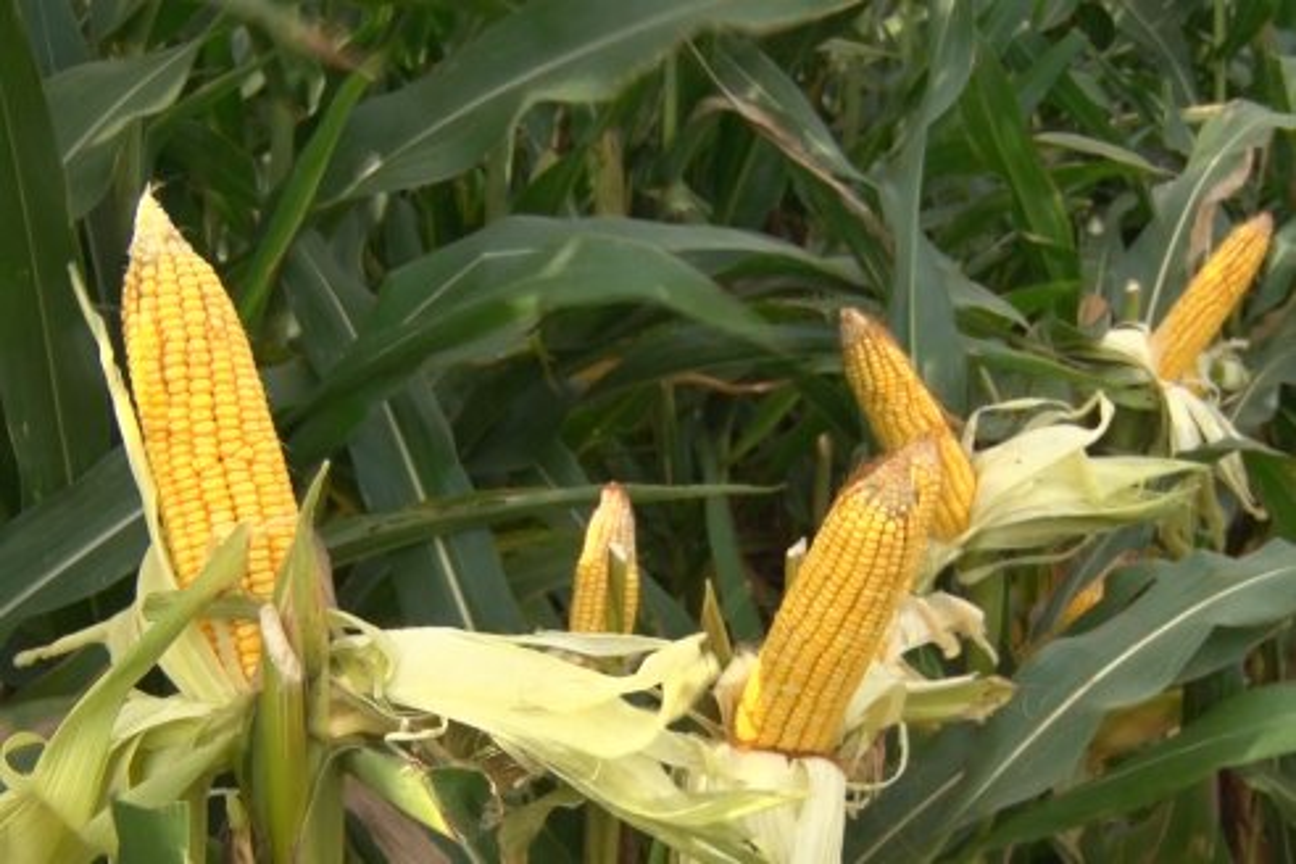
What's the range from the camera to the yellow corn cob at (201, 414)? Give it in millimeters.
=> 1096 millimetres
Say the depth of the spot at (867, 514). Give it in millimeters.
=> 1138 millimetres
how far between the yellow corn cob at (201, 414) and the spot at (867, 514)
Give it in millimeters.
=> 260 millimetres
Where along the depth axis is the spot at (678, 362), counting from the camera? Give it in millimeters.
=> 1548 millimetres
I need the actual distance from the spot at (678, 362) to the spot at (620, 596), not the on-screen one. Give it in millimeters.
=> 371 millimetres
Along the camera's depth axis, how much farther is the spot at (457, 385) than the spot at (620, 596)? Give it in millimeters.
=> 393 millimetres
